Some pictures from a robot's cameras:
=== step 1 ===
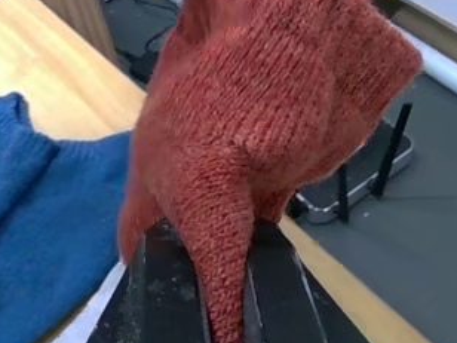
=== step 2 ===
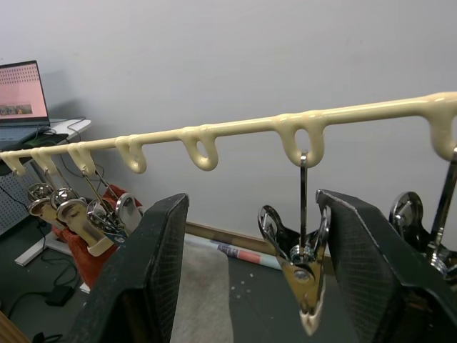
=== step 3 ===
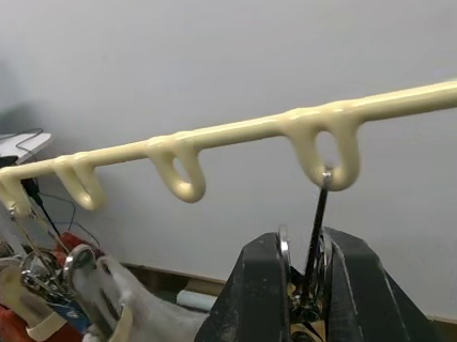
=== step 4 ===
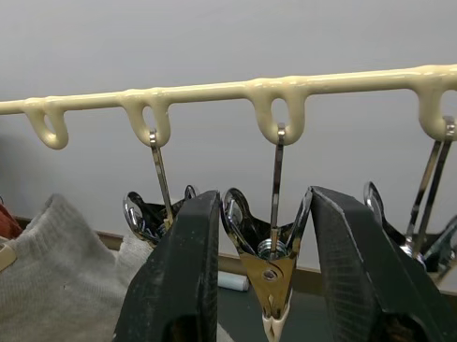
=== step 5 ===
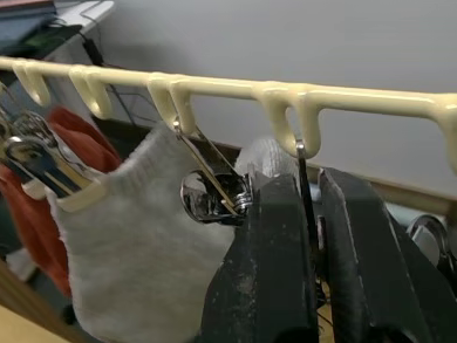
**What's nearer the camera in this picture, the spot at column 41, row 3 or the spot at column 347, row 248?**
The spot at column 347, row 248

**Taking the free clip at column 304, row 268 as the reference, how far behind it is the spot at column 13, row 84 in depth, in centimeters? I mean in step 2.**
91.6cm

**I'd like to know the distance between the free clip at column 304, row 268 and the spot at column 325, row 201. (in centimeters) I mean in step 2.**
2.5cm

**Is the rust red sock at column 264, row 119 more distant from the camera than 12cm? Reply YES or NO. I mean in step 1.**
NO

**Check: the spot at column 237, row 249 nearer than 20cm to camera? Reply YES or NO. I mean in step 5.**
YES

